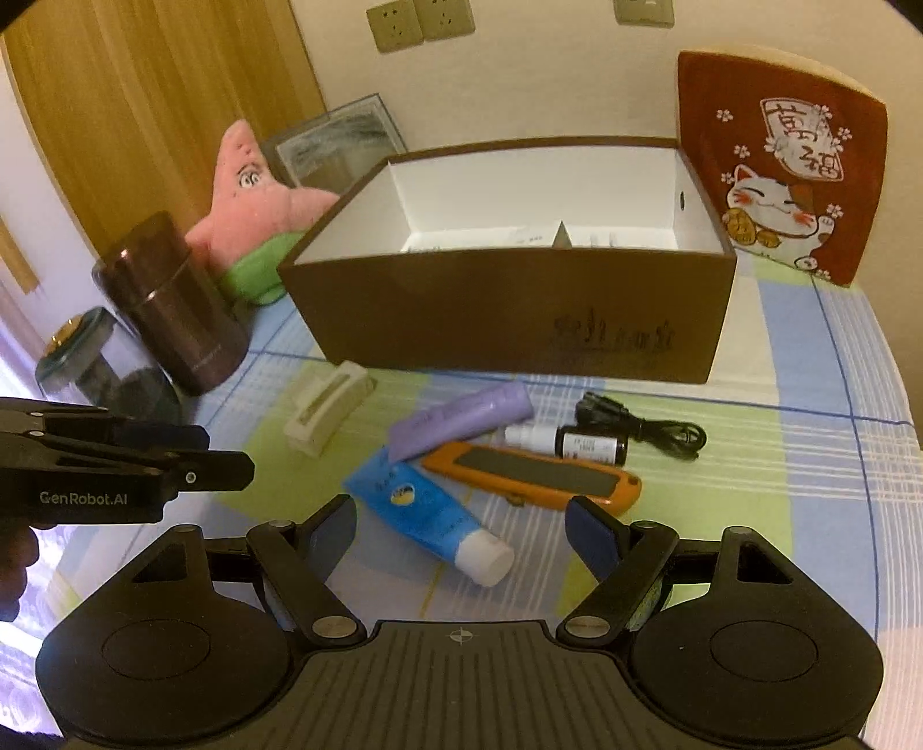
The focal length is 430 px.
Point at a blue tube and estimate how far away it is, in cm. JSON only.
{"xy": [411, 503], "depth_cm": 28.2}
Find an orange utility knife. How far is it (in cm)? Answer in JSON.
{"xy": [517, 475], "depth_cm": 27.3}
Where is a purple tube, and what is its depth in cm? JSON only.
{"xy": [495, 407], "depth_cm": 30.7}
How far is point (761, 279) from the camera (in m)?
0.36
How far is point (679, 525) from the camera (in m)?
0.24
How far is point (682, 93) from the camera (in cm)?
31.5
